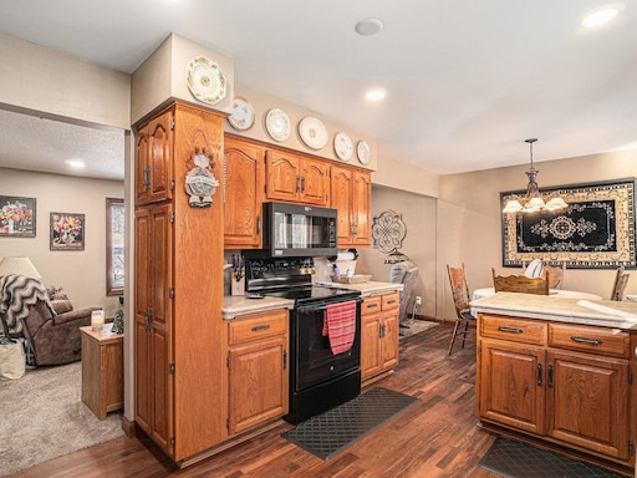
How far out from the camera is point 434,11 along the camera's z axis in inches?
77.3

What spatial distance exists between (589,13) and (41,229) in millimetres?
6810

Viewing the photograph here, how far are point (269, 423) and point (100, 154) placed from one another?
155 inches

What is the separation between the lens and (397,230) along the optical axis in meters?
6.91

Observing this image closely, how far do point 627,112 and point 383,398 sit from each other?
11.3 ft

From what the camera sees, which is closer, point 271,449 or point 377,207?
point 271,449

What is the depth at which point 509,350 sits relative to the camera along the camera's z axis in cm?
248

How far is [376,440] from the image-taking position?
8.24ft

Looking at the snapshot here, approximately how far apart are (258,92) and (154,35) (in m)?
0.94

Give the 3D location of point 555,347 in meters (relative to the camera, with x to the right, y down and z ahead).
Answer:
(1.51, 0.69, 2.31)

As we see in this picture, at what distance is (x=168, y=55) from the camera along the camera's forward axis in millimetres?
2184

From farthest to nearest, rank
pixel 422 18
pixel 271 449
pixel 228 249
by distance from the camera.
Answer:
pixel 228 249, pixel 271 449, pixel 422 18

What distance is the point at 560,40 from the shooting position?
7.32ft

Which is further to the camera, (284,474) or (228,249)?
(228,249)

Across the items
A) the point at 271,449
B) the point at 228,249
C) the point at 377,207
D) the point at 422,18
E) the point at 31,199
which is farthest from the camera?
the point at 377,207

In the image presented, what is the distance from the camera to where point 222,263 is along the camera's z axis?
2407 millimetres

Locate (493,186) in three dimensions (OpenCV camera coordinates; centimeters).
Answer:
(274, -83, 574)

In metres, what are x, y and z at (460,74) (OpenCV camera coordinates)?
(1.03, -1.19, 2.65)

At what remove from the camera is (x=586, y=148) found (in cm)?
462

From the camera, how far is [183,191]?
2.20 m

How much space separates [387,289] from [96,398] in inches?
106

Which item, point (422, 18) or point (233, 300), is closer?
point (422, 18)

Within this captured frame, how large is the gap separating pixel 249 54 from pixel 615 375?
2972 millimetres
